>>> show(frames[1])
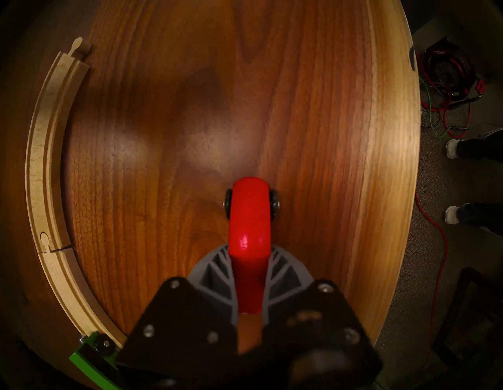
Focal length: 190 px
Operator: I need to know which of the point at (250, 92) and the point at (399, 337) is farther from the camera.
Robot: the point at (399, 337)
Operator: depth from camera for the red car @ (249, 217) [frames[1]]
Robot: roughly 10 centimetres
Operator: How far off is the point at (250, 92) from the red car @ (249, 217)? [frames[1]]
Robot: roughly 8 centimetres
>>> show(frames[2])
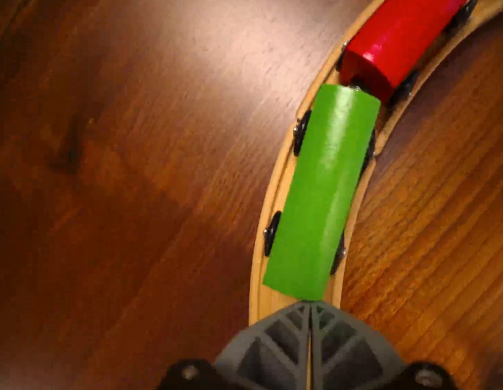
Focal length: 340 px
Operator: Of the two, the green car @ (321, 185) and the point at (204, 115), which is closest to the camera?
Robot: the green car @ (321, 185)
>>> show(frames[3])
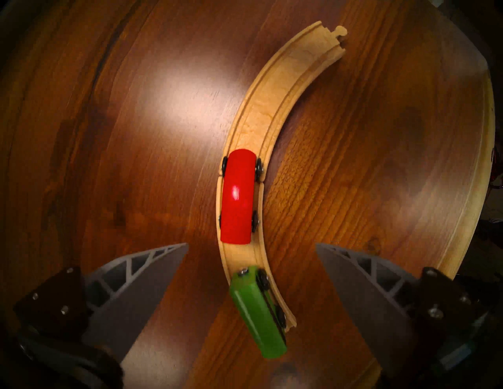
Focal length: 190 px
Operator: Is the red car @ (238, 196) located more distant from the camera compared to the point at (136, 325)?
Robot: yes
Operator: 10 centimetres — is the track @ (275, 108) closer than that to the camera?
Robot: no
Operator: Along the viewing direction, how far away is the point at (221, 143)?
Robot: roughly 17 centimetres
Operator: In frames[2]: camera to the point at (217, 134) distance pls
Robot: roughly 16 centimetres
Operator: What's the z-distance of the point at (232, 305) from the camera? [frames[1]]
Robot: roughly 7 centimetres
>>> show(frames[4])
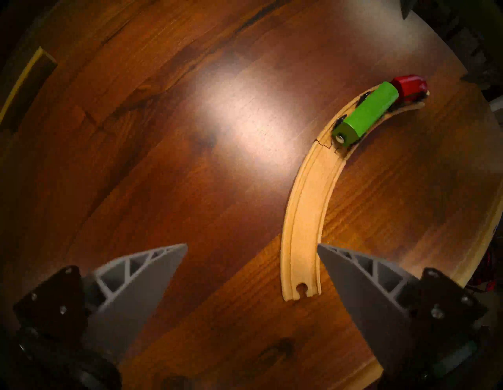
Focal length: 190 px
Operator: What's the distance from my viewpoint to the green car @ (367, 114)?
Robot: roughly 17 centimetres
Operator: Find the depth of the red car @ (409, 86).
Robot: roughly 17 centimetres
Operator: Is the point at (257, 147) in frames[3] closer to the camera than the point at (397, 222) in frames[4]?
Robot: yes
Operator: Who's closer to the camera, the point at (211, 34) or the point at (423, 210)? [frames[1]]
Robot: the point at (211, 34)
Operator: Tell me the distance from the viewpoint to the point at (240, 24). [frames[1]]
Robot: roughly 11 centimetres
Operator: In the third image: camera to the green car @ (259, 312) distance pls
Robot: roughly 13 centimetres
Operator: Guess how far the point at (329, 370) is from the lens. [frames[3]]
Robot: roughly 19 centimetres
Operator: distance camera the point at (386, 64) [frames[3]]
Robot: roughly 16 centimetres
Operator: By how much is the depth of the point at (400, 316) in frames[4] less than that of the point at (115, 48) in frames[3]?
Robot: 12 centimetres
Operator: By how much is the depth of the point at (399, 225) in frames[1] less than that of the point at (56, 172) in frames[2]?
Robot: 5 centimetres
